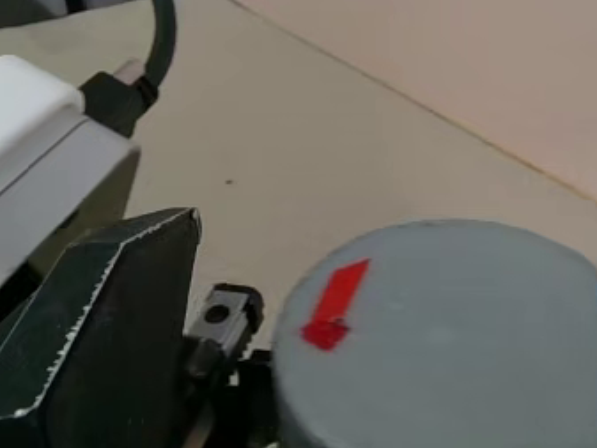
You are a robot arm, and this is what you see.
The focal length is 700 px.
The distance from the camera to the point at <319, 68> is 532 mm.
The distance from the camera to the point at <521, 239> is 89 mm.
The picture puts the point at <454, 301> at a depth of 79 mm.
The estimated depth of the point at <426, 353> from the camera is 73 mm.
